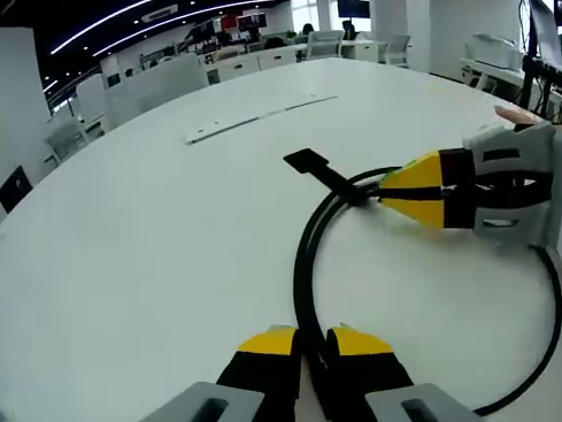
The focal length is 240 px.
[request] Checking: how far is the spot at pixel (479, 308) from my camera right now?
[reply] 10.3 cm.
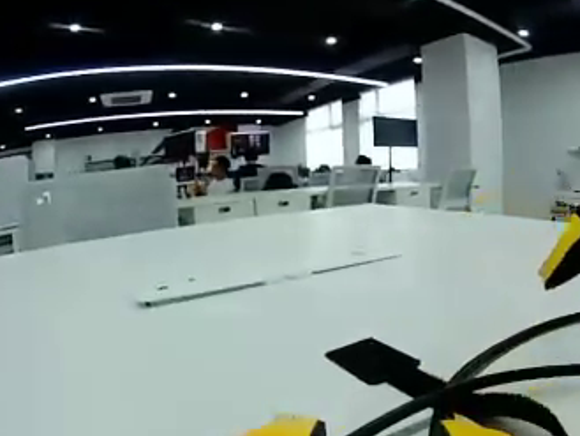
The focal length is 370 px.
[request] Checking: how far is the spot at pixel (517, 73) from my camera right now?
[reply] 424.5 cm.
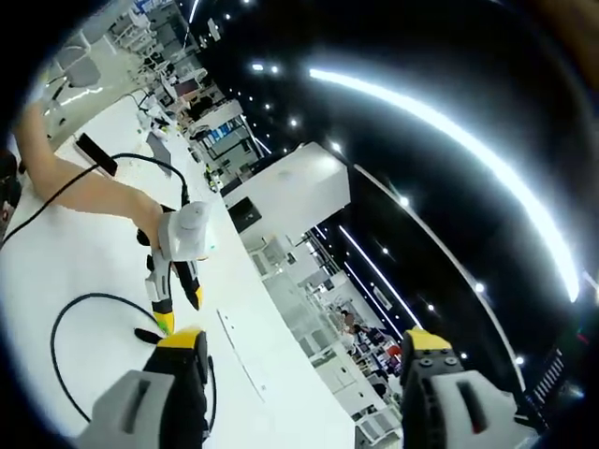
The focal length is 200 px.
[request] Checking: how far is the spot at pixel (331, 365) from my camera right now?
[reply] 202.0 cm.
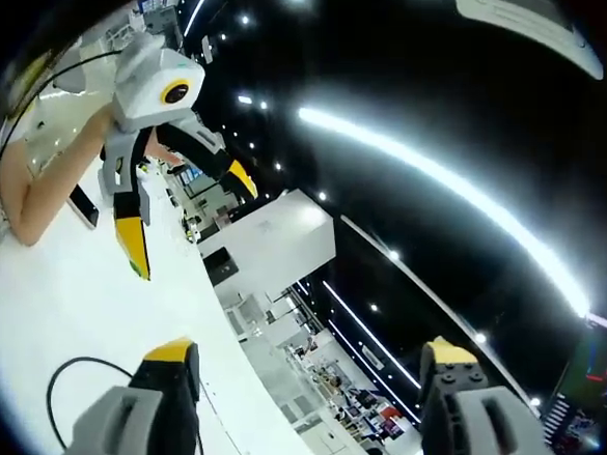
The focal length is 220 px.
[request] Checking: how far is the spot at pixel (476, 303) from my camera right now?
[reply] 223.5 cm.
